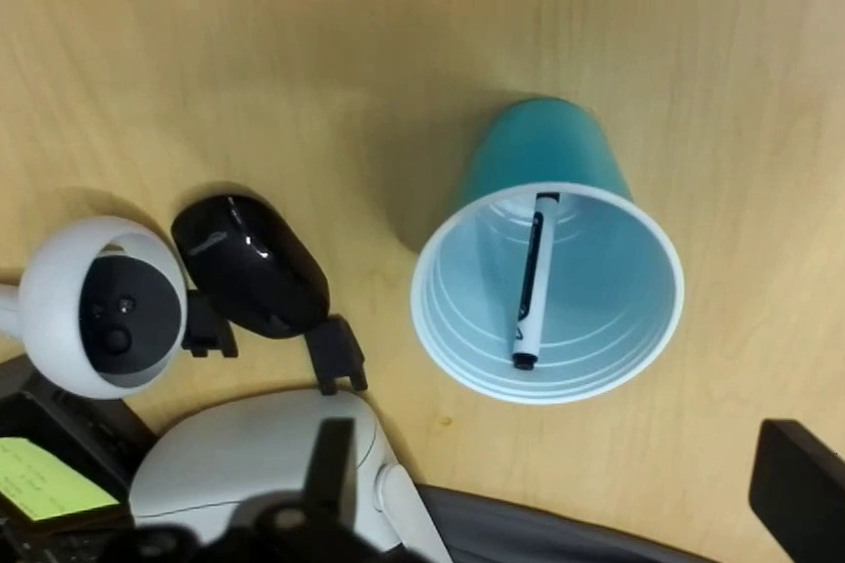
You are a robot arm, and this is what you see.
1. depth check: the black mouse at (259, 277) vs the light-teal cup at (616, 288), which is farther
the black mouse
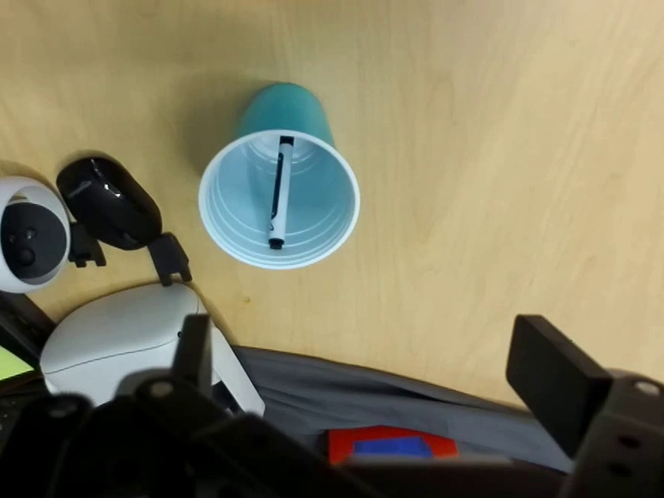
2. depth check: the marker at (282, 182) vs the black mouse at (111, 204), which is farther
the black mouse
